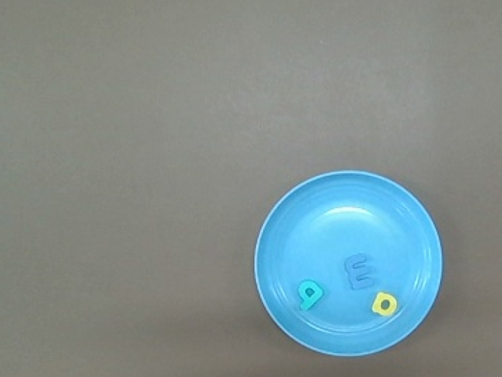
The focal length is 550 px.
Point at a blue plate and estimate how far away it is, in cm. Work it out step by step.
Pixel: (348, 246)
Endpoints: (255, 263), (440, 263)
Size in pixels = 440 - 255 = 185 px
Actual size ~ 19.5 cm
Distance from the camera = focal length * actual size / size in pixels = 550 * 19.5 / 185 = 58.0 cm
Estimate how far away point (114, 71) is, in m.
0.567
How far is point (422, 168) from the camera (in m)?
0.585
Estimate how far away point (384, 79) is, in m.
0.572
